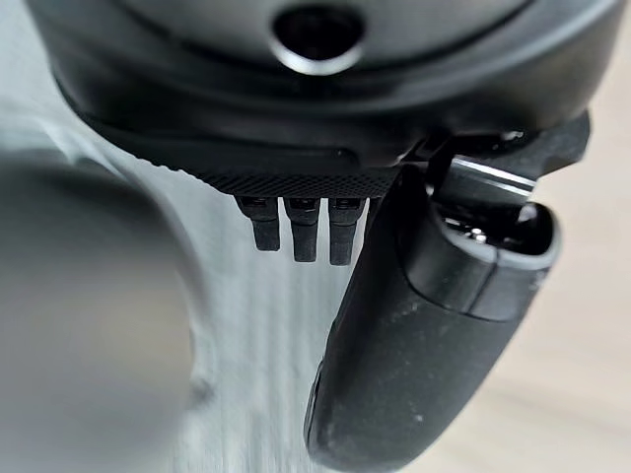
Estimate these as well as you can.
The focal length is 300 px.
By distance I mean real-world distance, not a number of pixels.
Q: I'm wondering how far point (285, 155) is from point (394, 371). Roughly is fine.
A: 0.05 metres
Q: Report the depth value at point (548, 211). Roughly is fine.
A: 0.06 metres
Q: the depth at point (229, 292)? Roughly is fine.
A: 0.57 metres
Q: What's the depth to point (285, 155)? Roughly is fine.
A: 0.06 metres
